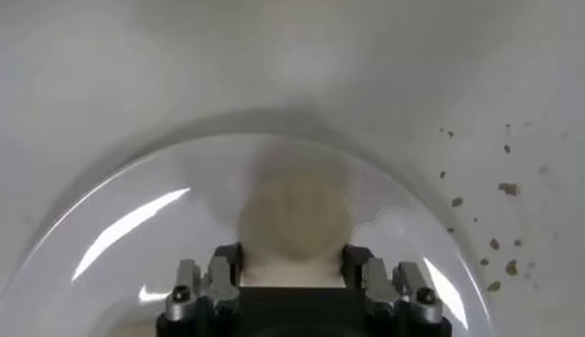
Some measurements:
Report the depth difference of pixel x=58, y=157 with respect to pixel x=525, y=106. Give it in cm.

-3.8

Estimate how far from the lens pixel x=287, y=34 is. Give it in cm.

26.8

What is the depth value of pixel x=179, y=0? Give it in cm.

26.3

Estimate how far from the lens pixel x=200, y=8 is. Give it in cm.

26.4

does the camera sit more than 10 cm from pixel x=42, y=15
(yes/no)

Yes.

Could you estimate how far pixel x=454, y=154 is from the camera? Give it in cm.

27.4

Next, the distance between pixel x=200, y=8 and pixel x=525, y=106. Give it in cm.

25.2

